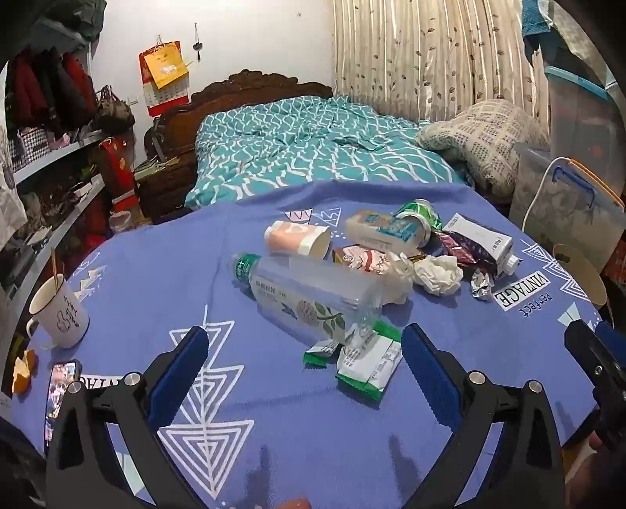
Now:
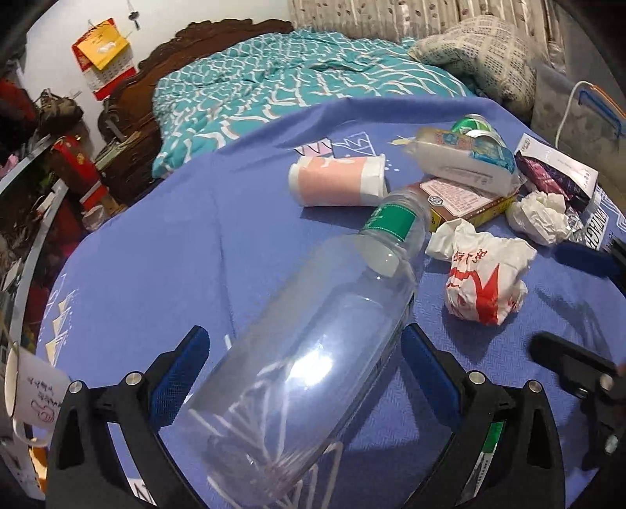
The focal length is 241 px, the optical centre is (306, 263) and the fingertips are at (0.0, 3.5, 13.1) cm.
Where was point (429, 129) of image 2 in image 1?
[363, 211]
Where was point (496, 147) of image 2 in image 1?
[407, 224]
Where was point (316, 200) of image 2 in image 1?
[276, 251]
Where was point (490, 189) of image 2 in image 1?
[392, 252]
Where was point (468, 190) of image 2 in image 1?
[378, 253]
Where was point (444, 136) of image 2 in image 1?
[368, 217]
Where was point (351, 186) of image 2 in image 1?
[294, 247]
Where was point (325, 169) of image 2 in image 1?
[286, 233]
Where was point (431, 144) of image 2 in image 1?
[353, 222]
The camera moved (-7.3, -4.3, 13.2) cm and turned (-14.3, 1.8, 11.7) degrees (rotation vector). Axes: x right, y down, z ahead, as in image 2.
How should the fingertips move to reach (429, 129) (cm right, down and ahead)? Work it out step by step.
In image 1: (363, 211)
Lens distortion: too large to triangulate
Depth ≈ 18.8 cm
Right of the camera ≈ 12.1 cm
Down from the camera ≈ -13.2 cm
From the fingertips = (right, down, depth) − fingertips = (12.1, -13.2, 18.8) − (0.0, 3.5, 13.1) = (12.1, -16.7, 5.7) cm
Between the fingers? no
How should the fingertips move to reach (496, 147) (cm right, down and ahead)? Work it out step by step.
In image 1: (407, 224)
Lens distortion: too large to triangulate
Depth ≈ 15.8 cm
Right of the camera ≈ 18.4 cm
Down from the camera ≈ -11.3 cm
From the fingertips = (right, down, depth) − fingertips = (18.4, -11.3, 15.8) − (0.0, 3.5, 13.1) = (18.4, -14.8, 2.7) cm
Between the fingers? no
